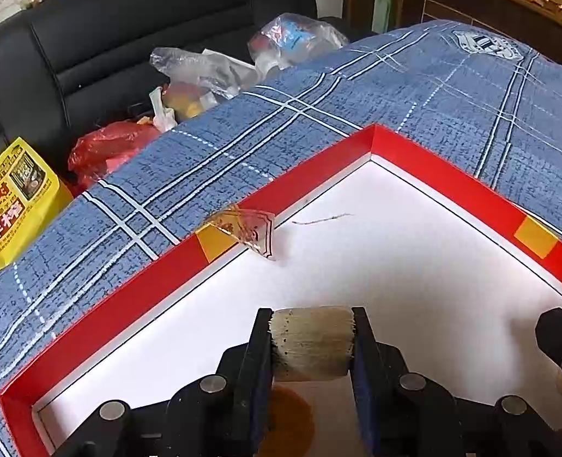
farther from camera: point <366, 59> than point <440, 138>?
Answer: yep
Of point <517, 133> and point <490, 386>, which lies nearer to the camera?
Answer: point <490, 386>
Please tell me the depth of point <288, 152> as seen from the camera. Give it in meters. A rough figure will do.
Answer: 0.22 m
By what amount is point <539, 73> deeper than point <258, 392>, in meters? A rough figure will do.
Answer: 0.26 m
